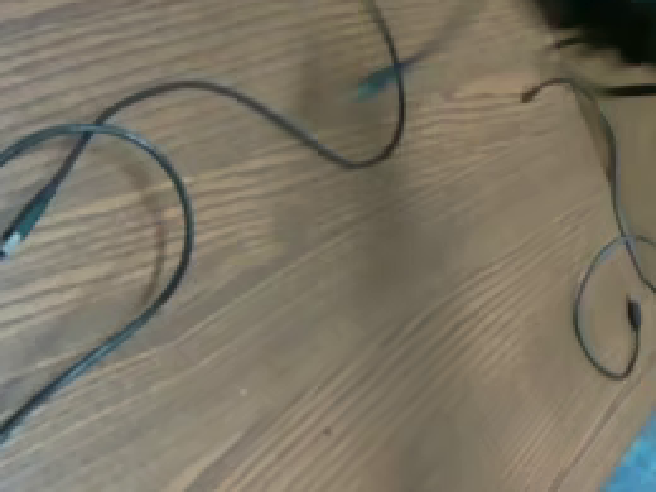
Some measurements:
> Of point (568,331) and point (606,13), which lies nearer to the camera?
point (606,13)
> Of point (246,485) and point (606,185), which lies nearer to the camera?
point (246,485)
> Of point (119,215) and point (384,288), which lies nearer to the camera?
point (119,215)
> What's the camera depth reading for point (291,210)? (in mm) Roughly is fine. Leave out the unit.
612
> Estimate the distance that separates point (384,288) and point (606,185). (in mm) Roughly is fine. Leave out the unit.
443
